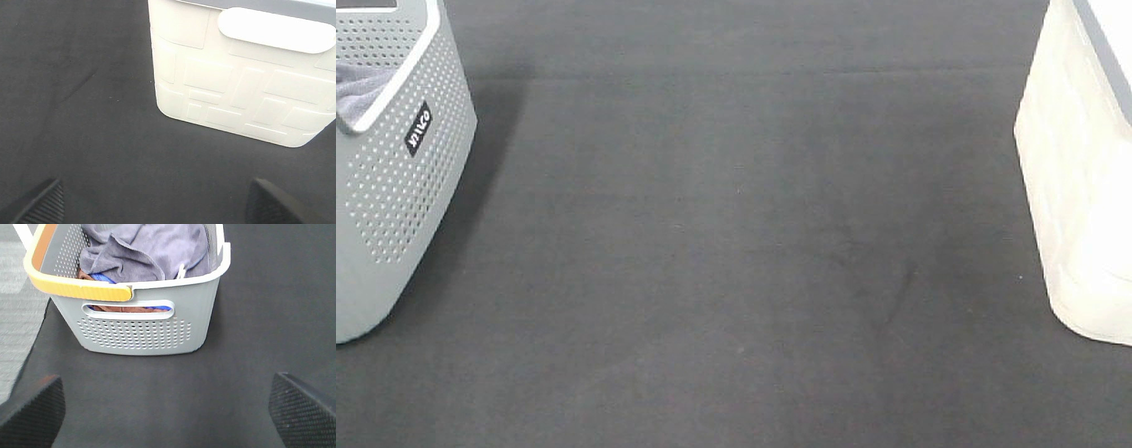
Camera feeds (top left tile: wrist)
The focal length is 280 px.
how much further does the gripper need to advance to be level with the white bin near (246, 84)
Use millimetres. 182
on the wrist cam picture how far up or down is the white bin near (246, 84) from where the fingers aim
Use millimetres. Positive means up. 8
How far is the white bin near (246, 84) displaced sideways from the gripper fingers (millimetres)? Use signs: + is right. 97
